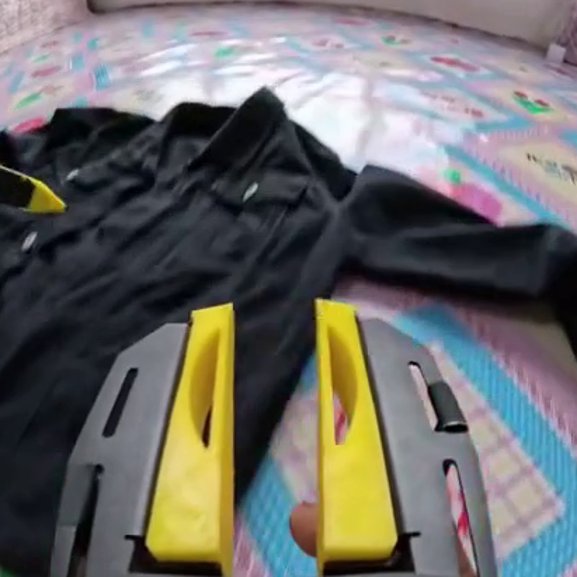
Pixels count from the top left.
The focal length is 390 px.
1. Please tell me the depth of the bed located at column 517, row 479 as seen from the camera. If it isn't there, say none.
9.5 inches.
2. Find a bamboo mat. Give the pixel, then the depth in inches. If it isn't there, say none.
none
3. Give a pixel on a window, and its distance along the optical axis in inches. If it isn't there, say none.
none
